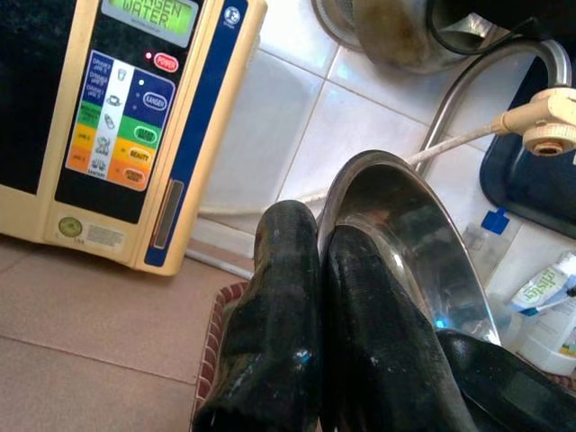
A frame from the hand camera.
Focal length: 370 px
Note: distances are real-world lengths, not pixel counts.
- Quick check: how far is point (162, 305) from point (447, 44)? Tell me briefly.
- Point (162, 305) and point (447, 44) sit about 385mm from each other.
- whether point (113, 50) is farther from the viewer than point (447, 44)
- No.
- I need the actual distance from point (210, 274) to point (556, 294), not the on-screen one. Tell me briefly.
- Going straight from point (210, 274) to point (556, 294) covers 503mm.
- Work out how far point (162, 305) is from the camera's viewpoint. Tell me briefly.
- Along the camera's viewing axis, point (162, 305) is 340mm out.
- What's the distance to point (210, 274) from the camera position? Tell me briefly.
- The depth at point (210, 274) is 433mm.
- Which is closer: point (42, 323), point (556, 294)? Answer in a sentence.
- Of point (42, 323) and point (556, 294), the lower depth value goes to point (42, 323).
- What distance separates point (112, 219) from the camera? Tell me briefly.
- The range from the camera to point (112, 219) is 319mm.
